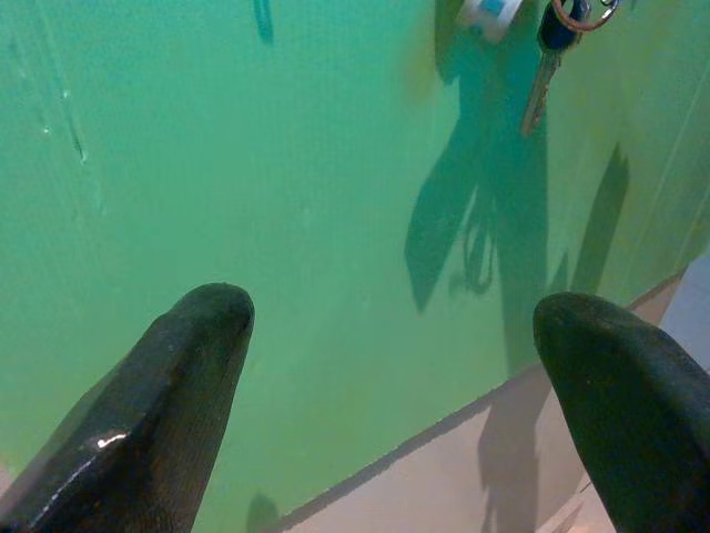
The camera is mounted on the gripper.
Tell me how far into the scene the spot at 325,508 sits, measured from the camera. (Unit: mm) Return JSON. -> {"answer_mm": 289}
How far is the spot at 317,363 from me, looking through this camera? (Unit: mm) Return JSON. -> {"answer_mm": 204}
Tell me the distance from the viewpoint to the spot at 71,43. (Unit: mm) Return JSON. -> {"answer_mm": 106}
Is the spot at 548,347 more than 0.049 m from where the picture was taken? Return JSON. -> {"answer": true}
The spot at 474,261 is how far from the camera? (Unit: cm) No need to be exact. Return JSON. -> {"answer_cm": 24}
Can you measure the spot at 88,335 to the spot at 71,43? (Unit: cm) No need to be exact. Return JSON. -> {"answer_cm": 8}
